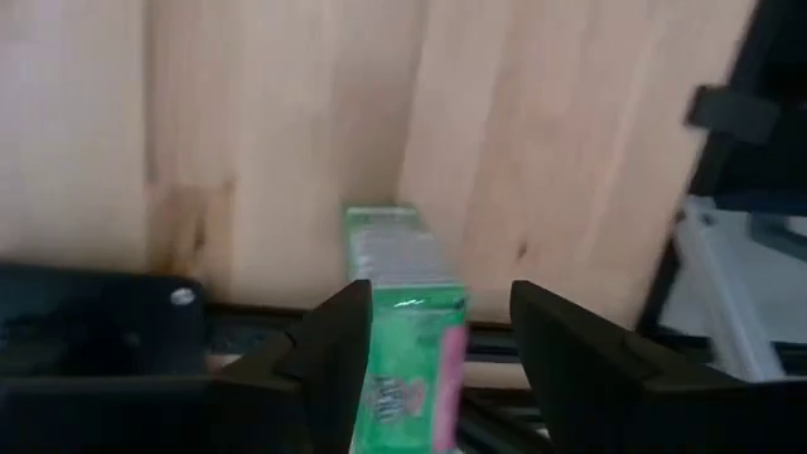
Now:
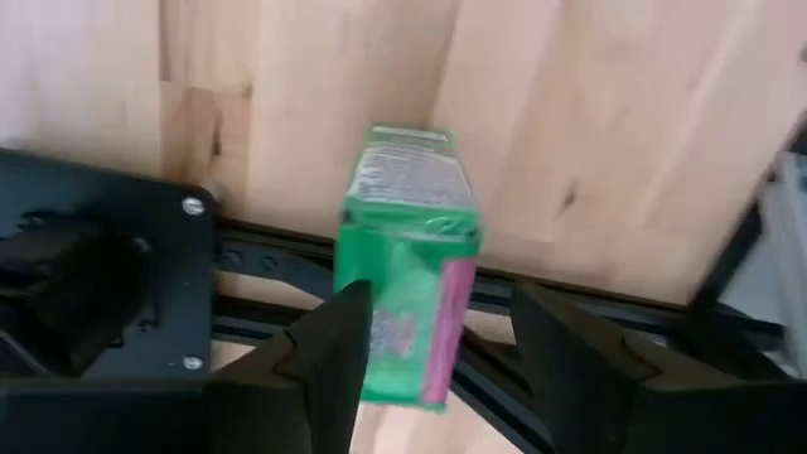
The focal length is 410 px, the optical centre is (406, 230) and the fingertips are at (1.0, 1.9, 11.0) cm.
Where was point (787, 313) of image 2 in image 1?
[709, 327]
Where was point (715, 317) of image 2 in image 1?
[659, 337]
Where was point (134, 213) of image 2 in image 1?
[123, 311]
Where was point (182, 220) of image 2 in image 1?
[171, 311]
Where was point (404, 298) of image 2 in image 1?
[410, 366]
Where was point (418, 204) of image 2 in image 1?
[407, 285]
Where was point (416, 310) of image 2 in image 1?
[422, 376]
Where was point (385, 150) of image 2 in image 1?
[369, 235]
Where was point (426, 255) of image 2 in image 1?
[420, 327]
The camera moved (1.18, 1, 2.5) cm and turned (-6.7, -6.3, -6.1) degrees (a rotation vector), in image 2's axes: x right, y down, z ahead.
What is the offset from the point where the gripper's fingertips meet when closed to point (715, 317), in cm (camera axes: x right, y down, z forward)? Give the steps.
Same point in image 1: (659, 337)
Lens distortion: small
Without the rotation = (659, 337) rotated by (6.7, 6.3, 6.1) degrees = (706, 323)
Shift in x = 706 - 715 = -9 px, too small to triangulate
Depth ~ 25.4 cm
Right of the camera ~ 19.4 cm
Down from the camera ~ 5.4 cm
Offset = (right, down, depth) - fingertips = (19.4, 5.4, 25.4) - (1.0, 1.9, 11.0) = (18.4, 3.5, 14.4) cm
Between the fingers? no
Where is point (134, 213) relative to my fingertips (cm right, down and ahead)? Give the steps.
Same point in image 1: (123, 311)
Lens distortion: small
Without the rotation = (123, 311) rotated by (6.7, 6.3, 6.1) degrees = (184, 233)
Shift in x = 184 - 134 = 50 px
Pixels from centre = 184 - 406 = -222 px
Depth = (focal length * move right - pixels from centre * move ahead) / shift = (410 * 1.18 - (-222) * 2.5) / 50 = (483.8 - (-555)) / 50 = 1038.8 / 50 = 20.8 cm
Right of the camera ~ -14.0 cm
Down from the camera ~ -0.9 cm
Offset = (right, down, depth) - fingertips = (-14.0, -0.9, 20.8) - (1.0, 1.9, 11.0) = (-15.0, -2.8, 9.8) cm
Between the fingers? no
